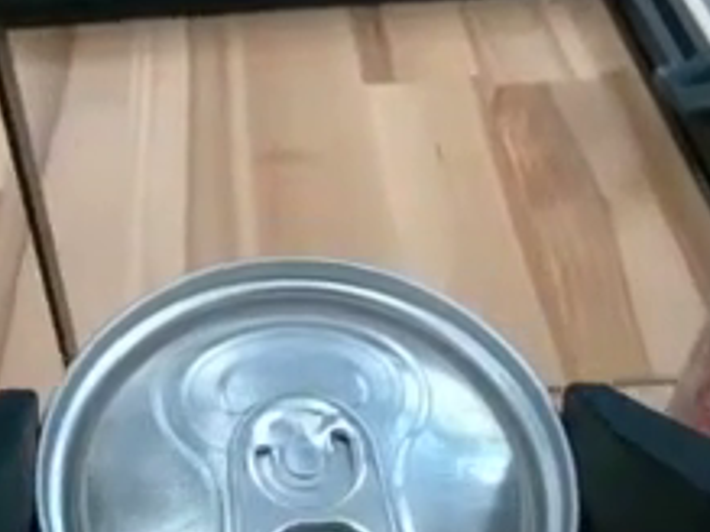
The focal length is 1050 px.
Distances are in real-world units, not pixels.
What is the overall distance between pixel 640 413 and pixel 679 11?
1.195 ft

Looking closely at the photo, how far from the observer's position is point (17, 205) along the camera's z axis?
0.37 metres

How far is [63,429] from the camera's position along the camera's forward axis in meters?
0.10

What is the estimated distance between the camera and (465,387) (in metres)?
0.11

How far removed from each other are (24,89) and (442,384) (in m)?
0.35

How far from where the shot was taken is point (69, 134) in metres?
0.40

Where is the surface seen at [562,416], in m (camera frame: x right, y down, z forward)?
(0.021, 0.015, 0.110)

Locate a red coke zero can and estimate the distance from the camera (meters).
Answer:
(303, 520), 0.098 meters

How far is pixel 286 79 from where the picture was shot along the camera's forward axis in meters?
0.42

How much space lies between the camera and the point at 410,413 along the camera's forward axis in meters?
0.11

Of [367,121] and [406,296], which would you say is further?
[367,121]

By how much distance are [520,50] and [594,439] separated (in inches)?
14.05

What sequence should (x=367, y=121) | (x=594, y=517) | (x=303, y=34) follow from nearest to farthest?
(x=594, y=517) → (x=367, y=121) → (x=303, y=34)

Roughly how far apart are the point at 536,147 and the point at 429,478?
0.31 meters

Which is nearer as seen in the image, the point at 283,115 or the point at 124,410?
the point at 124,410

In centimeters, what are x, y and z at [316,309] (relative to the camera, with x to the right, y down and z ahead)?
(-0.5, 0.5, 11.5)

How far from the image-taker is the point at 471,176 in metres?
0.39

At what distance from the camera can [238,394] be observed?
0.351 ft
